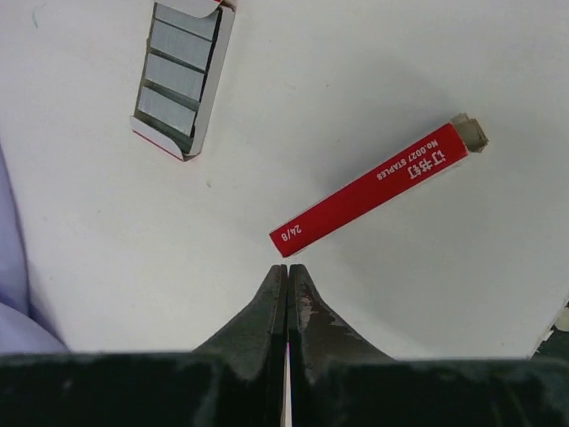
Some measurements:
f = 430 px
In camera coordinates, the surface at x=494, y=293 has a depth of 15 centimeters.
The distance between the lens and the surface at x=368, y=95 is 16 centimeters.
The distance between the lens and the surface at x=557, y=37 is 12 centimeters.
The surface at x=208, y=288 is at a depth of 22 centimeters.
